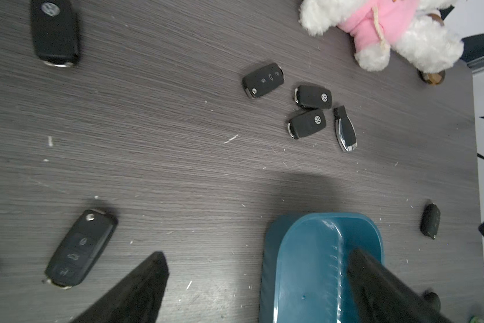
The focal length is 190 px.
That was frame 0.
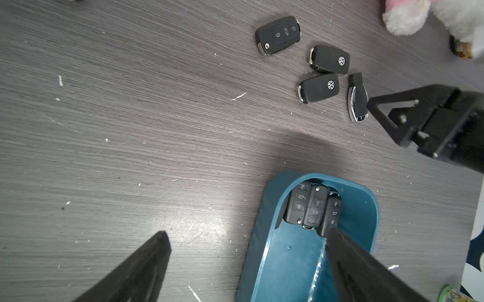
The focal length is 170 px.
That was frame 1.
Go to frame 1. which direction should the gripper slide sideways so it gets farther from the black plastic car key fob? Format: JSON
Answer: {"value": "left"}
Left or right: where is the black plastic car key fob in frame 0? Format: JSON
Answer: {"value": "left"}
